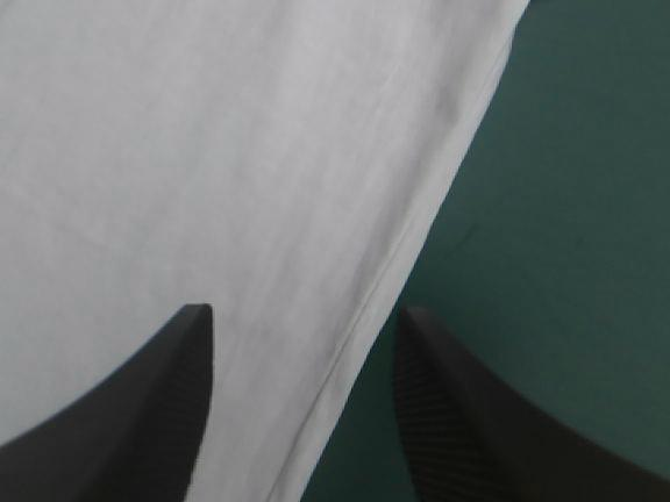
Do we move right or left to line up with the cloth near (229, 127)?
Left, that's it.
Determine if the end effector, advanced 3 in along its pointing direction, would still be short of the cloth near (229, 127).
yes
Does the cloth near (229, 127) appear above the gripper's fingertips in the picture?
Yes.
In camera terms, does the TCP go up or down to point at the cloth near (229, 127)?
It's up.
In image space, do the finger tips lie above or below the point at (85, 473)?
The finger tips appear above the point at (85, 473) in the image.
